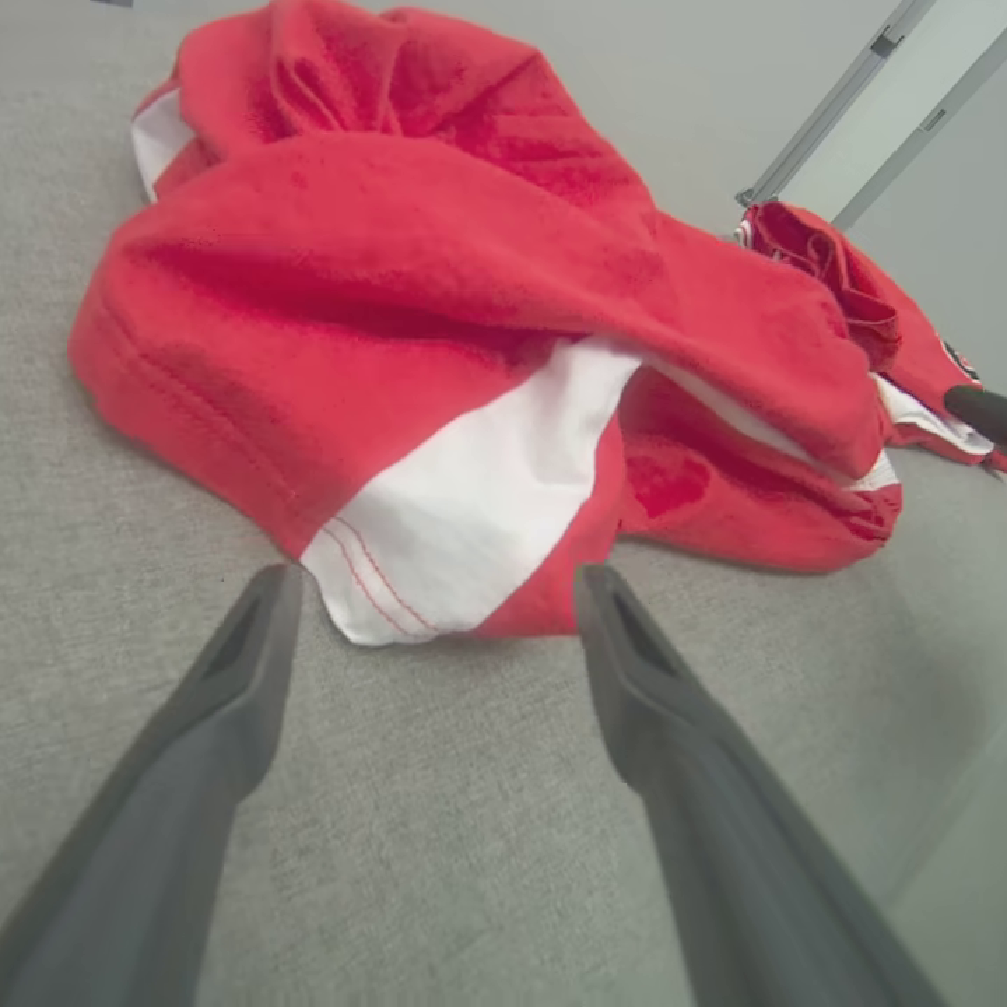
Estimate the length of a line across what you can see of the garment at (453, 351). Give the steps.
Physical size ~ 25.6 cm
Edges: (137, 160), (817, 571)
Apparent size = sqrt((817 - 137)**2 + (571 - 160)**2) = 795 px
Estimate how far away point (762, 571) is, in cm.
24.3
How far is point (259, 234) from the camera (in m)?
0.14
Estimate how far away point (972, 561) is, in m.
0.34
